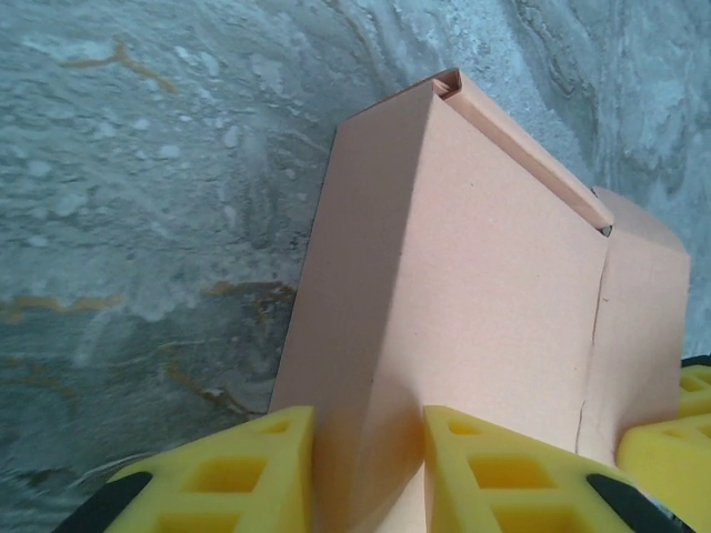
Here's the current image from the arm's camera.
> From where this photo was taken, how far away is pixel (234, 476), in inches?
2.8 inches
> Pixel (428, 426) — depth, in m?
0.080 meters
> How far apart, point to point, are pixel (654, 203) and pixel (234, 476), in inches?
15.8 inches
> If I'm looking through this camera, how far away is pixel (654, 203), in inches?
14.2 inches
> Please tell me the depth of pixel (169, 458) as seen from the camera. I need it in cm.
6.8 centimeters
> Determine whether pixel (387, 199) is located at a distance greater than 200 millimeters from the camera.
no
